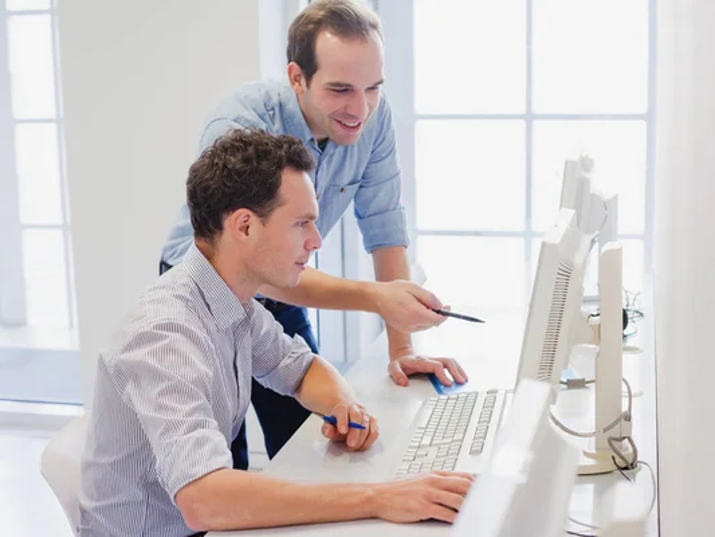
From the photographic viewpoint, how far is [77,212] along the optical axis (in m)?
3.29

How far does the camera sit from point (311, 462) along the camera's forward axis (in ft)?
5.21

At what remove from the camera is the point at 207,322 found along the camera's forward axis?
62.7 inches

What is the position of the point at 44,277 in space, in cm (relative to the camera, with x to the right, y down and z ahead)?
(-132, 4, 407)

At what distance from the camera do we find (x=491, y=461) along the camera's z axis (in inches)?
21.7

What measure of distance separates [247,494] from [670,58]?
3.68 ft

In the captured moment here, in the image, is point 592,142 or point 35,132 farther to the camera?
point 35,132

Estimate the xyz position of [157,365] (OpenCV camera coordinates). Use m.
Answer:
(-0.29, 0.14, 1.41)

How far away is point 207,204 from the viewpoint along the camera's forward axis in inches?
63.9

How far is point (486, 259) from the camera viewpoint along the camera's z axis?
3.44 m

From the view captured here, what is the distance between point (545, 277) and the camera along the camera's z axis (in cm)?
121

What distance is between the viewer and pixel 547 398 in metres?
0.67

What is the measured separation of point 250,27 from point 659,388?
1831 mm

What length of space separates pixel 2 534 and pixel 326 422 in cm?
164

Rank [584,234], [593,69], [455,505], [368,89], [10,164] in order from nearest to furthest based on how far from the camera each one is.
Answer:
[455,505] → [584,234] → [368,89] → [593,69] → [10,164]

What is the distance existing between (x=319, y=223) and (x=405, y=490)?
102cm

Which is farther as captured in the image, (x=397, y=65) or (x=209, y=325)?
(x=397, y=65)

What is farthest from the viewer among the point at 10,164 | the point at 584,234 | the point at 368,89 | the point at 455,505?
the point at 10,164

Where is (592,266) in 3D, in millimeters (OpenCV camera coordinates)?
(671, -6, 2764)

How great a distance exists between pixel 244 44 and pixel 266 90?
3.32ft

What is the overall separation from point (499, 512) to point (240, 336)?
4.15 ft

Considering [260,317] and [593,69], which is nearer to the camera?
[260,317]

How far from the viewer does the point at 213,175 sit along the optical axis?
5.34 feet
